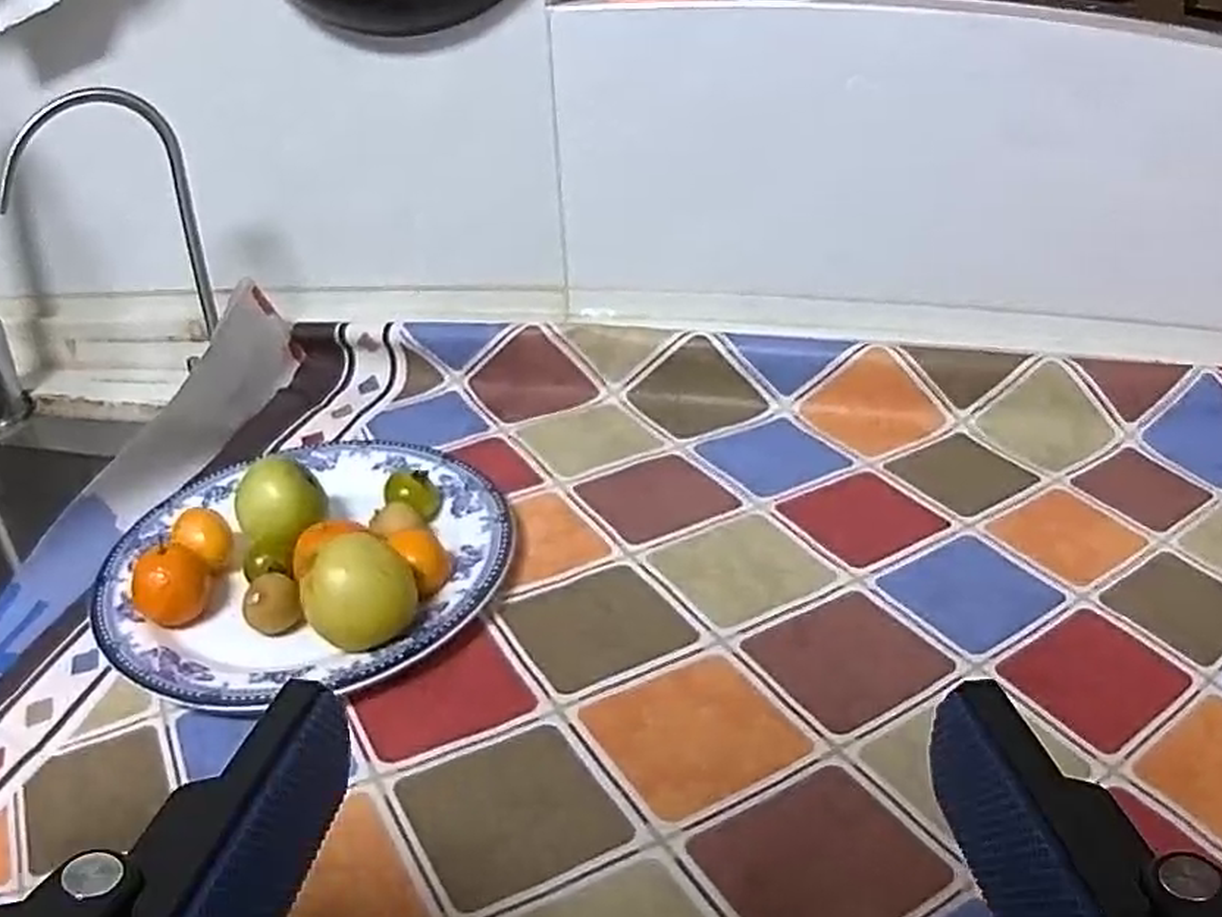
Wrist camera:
Give the 3D distance separating the orange near (166, 578) and the blue-patterned white plate near (215, 663). (Unit: millimetres) A rough figure will do.
49 millimeters
How far should the jaws open to grab the large yellow-green fruit near (362, 591), in millimetres? A rough figure will do.
47 millimeters
